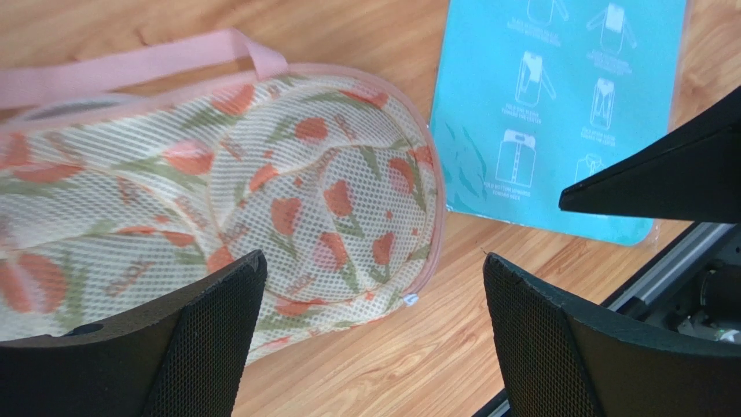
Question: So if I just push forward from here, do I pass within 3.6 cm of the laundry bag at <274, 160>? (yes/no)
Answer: no

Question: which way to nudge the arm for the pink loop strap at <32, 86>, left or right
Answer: left

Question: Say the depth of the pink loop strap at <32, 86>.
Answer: 22.3 cm

